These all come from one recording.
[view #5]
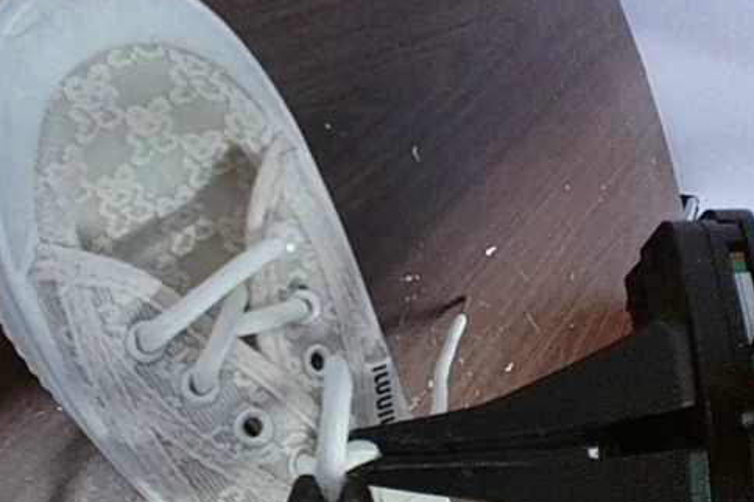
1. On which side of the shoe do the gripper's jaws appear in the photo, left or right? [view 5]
right
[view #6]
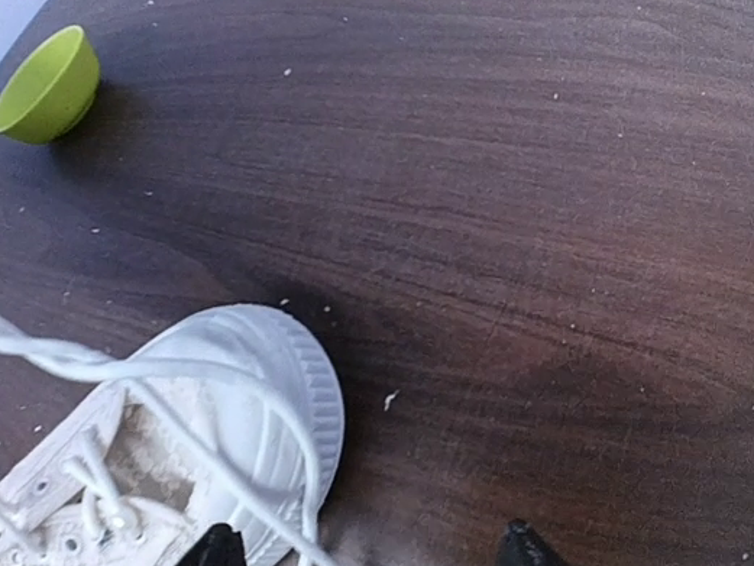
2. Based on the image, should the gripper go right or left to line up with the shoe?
left
